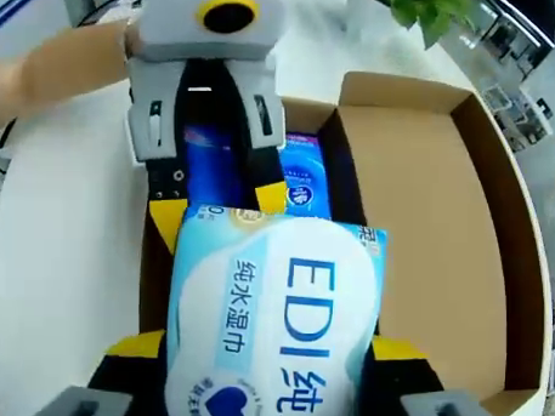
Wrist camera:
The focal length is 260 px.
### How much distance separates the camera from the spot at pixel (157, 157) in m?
around 0.120 m

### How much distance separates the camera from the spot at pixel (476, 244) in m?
around 0.173 m

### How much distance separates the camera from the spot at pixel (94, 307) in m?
around 0.187 m

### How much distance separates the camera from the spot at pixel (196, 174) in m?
around 0.198 m

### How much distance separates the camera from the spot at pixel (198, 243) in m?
around 0.090 m

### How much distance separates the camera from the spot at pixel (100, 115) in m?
around 0.272 m

